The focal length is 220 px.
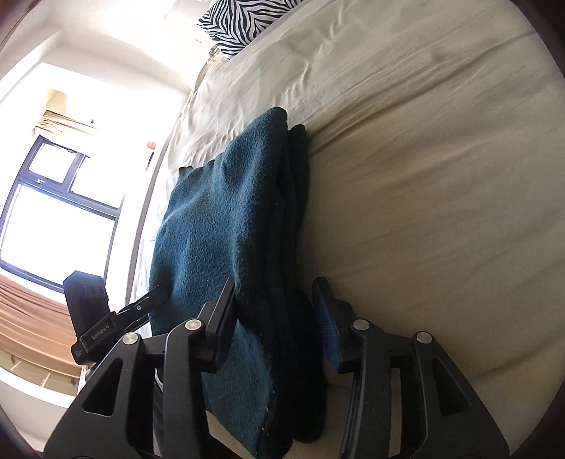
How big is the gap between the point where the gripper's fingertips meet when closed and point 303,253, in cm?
2.7

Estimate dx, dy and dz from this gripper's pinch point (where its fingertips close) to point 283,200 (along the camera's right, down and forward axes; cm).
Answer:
(0.3, -5.2, 0.2)

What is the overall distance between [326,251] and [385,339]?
0.225 ft

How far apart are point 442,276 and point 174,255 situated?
22.5 centimetres

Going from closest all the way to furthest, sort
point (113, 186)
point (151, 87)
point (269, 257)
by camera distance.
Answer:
point (269, 257) → point (151, 87) → point (113, 186)

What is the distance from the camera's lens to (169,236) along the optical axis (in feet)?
0.76

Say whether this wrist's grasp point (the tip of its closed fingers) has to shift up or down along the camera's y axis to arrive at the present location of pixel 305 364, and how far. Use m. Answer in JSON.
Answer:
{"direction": "down", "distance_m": 0.036}

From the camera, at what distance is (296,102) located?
0.21m

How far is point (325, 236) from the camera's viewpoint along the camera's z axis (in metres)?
0.13

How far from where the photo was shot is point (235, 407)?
0.10 meters

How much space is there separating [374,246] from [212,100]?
56.5 centimetres

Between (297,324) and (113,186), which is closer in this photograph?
(297,324)

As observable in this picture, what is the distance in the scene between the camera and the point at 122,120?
1567mm

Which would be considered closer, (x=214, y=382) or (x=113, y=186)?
(x=214, y=382)

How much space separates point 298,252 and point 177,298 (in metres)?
0.13

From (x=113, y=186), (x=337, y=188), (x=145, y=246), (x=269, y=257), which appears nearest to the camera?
(x=269, y=257)

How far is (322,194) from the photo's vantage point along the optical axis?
0.14 meters

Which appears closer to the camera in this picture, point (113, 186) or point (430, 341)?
point (430, 341)

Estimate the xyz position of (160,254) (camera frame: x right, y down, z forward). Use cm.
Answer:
(-14.1, 3.4, 23.4)

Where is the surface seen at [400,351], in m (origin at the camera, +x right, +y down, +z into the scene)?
(0.046, 0.047, 0.062)

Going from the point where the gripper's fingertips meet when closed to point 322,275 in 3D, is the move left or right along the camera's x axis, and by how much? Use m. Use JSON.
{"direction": "right", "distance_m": 0.025}

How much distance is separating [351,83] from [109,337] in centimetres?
33.4

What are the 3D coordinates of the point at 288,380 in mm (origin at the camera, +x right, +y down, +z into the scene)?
(5, 71, 82)

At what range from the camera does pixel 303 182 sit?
14.8 cm

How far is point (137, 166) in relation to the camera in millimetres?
2009

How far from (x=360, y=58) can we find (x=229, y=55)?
731mm

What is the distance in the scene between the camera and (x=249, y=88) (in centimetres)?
32.8
